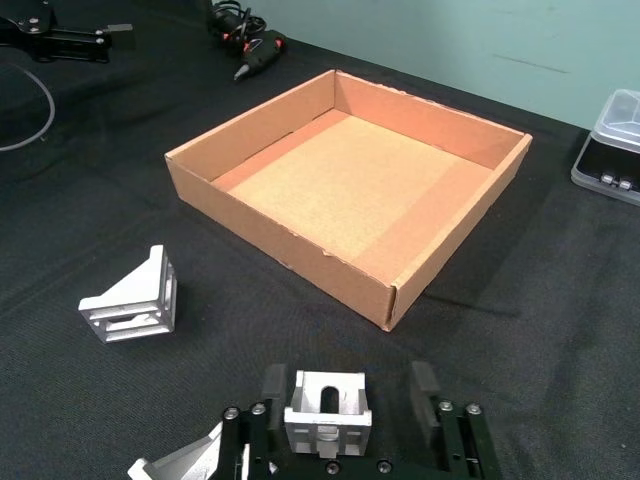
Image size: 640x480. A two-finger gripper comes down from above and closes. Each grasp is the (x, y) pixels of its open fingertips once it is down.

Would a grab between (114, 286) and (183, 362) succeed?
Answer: Yes

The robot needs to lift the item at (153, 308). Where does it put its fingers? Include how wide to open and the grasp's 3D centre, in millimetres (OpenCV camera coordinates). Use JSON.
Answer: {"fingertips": [[75, 337], [196, 275]], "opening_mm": 73, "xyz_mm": [-105, 37, 230]}

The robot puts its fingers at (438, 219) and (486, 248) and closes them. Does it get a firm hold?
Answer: Yes

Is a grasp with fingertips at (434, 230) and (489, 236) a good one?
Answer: No

